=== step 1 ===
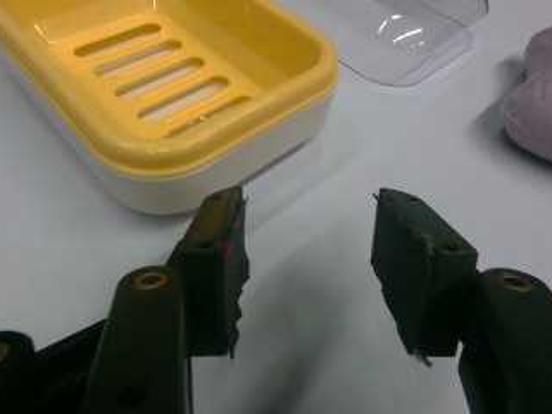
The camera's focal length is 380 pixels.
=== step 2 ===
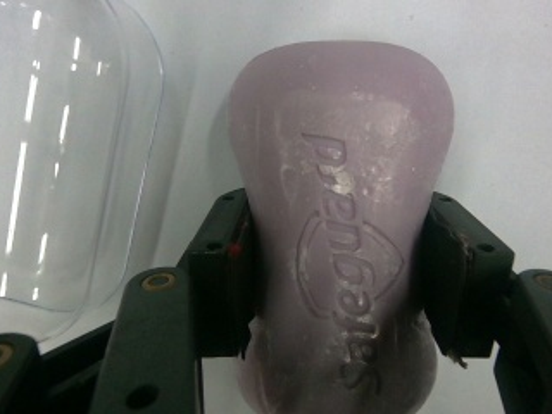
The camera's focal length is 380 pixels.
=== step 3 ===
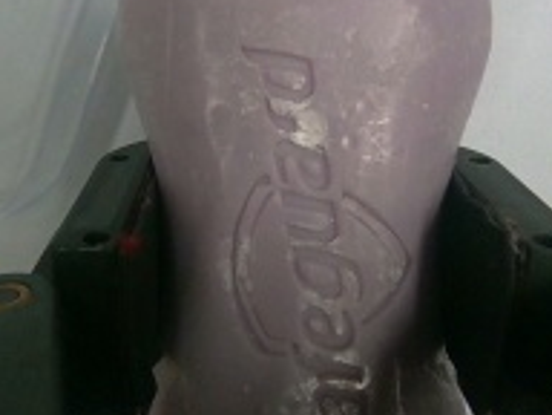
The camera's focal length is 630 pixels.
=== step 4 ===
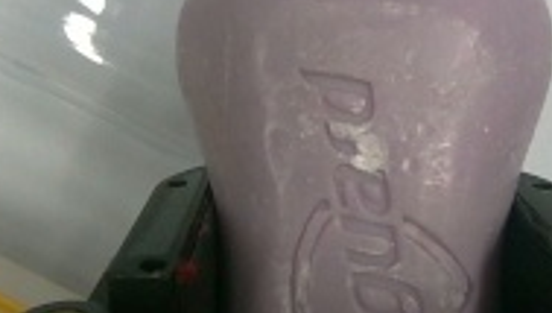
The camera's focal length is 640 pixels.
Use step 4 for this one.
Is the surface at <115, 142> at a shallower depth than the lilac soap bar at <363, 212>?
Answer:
No.
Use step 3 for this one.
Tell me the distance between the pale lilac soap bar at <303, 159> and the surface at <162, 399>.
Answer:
3.8 centimeters.
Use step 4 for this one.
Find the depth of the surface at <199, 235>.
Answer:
8.1 centimeters.
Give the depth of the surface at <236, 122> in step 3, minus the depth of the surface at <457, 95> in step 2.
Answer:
-2.1 centimeters.
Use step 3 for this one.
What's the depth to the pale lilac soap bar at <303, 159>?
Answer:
7.7 centimeters.
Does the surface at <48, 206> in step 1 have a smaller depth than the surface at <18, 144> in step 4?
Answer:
Yes.
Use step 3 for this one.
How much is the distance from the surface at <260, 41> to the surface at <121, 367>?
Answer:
4.2 centimeters.
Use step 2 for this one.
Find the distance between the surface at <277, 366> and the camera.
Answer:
8.0 centimeters.
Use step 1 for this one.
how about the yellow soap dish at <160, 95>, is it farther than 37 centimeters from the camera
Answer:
No.
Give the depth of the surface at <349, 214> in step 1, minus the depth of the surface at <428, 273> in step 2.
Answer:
5.8 centimeters.
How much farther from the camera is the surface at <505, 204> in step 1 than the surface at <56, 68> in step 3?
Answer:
3.1 centimeters.
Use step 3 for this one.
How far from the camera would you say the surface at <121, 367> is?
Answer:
7.4 centimeters.
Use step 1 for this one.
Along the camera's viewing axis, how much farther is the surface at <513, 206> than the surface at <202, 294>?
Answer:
7.6 centimeters.
